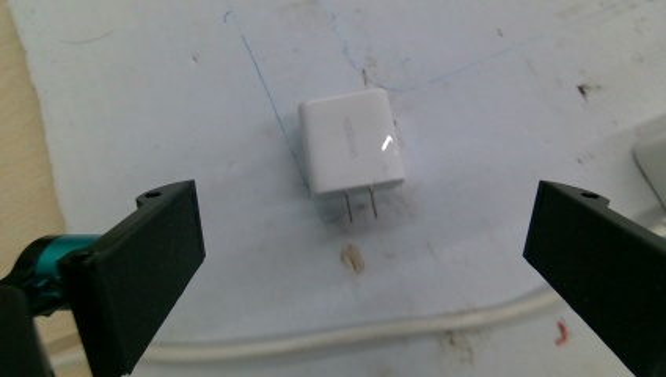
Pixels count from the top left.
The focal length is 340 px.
[INFO] depth to the spot at pixel (608, 165): 7.4 in
[INFO] range to the small white plug-in charger at (352, 148): 6.6 in
[INFO] the spot at pixel (62, 151) depth value: 7.9 in
